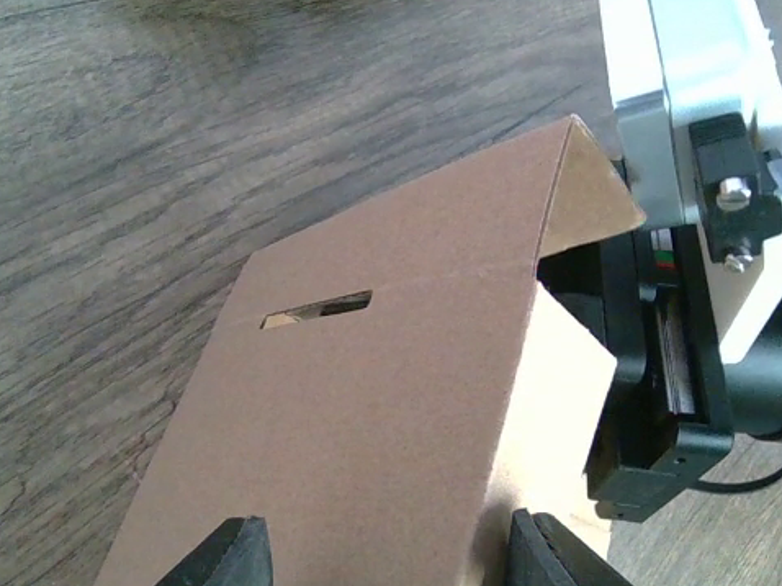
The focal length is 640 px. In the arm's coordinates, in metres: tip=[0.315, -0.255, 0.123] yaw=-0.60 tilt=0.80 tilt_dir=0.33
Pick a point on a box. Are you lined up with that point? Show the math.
Box: pixel (395, 390)
Spot straight below the gripper: (386, 554)
Error right in the image ≈ 0.011 m
Error up in the image ≈ 0.026 m
Image right, in the arm's axes = (cos(yaw), sin(yaw)) = (cos(-0.60), sin(-0.60)) = (0.825, -0.565)
Image up, in the arm's axes = (-sin(yaw), cos(yaw)) = (0.565, 0.825)
Move = error right × image right + error up × image up = 0.011 × (0.825, -0.565) + 0.026 × (0.565, 0.825) = (0.024, 0.015) m
Target = tip + move = (0.315, -0.255) + (0.024, 0.015) = (0.339, -0.240) m
Length of the move = √(0.024² + 0.015²) = 0.028 m
Lined up (within 0.02 m)? 0.028 ≥ 0.02, so no
